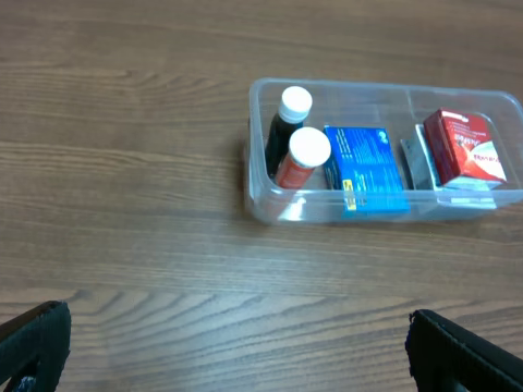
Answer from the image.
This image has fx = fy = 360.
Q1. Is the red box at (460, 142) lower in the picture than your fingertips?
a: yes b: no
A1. b

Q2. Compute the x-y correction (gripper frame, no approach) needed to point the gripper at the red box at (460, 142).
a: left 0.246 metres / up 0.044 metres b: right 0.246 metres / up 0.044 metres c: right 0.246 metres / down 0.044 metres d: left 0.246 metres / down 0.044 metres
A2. c

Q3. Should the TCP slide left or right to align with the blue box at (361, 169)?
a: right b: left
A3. a

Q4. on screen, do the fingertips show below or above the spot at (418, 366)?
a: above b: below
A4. a

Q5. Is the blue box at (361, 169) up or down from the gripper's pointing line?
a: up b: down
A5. b

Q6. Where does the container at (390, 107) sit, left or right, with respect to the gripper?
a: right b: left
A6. a

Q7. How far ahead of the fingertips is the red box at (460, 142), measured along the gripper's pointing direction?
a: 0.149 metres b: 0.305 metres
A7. b

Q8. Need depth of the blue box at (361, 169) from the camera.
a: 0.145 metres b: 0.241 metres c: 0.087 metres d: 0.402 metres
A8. d

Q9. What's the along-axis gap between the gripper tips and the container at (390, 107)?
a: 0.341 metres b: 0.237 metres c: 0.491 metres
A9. a

